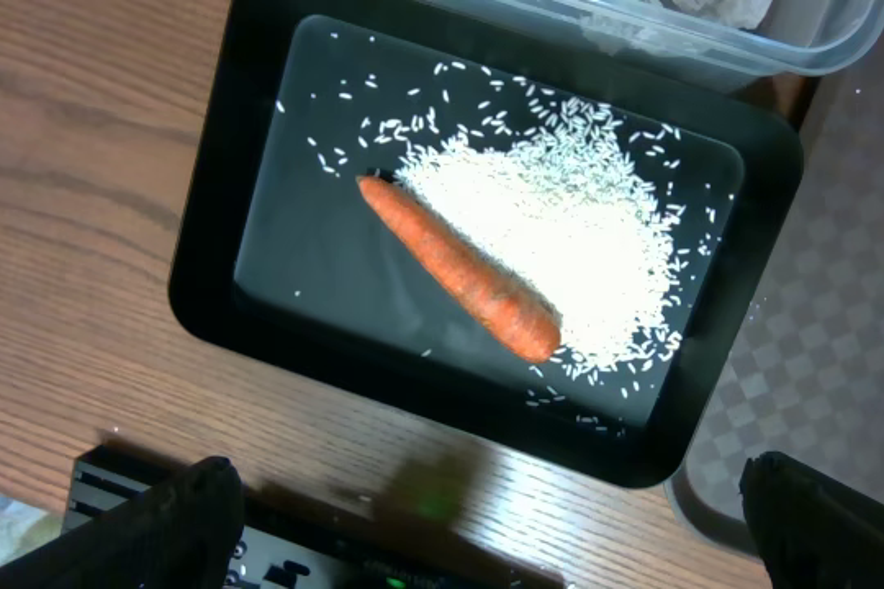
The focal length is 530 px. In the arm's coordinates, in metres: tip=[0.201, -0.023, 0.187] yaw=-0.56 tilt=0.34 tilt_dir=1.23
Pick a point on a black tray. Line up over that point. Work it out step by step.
Black tray: at (279, 244)
Going straight down, the gripper lands at: (511, 320)
Gap right in the image ≈ -0.133 m
Gap up in the image ≈ 0.035 m
Image right, in the arm's axes = (cos(yaw), sin(yaw)) = (cos(-0.56), sin(-0.56)) = (0.847, -0.531)
Image up, in the arm's axes = (-sin(yaw), cos(yaw)) = (0.531, 0.847)
Move = gap right * image right + gap up * image up = -0.133 * (0.847, -0.531) + 0.035 * (0.531, 0.847) = (-0.094, 0.100) m
New position = tip + move = (0.201, -0.023) + (-0.094, 0.100) = (0.107, 0.077) m
Distance to move = sqrt((-0.094)^2 + 0.100^2) = 0.137 m
Lined up before moving (within 0.02 m)? 0.137 >= 0.02, so no
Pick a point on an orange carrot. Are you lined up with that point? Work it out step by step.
Orange carrot: at (501, 303)
Going straight down, the gripper lands at: (511, 320)
Gap right in the image ≈ -0.006 m
Gap up in the image ≈ 0.008 m
Image right, in the arm's axes = (cos(yaw), sin(yaw)) = (cos(-0.56), sin(-0.56)) = (0.847, -0.531)
Image up, in the arm's axes = (-sin(yaw), cos(yaw)) = (0.531, 0.847)
Move = gap right * image right + gap up * image up = -0.006 * (0.847, -0.531) + 0.008 * (0.531, 0.847) = (-0.001, 0.010) m
New position = tip + move = (0.201, -0.023) + (-0.001, 0.010) = (0.200, -0.013) m
Distance to move = sqrt((-0.001)^2 + 0.010^2) = 0.010 m
Lined up (within 0.02 m)? 0.010 < 0.02, so yes
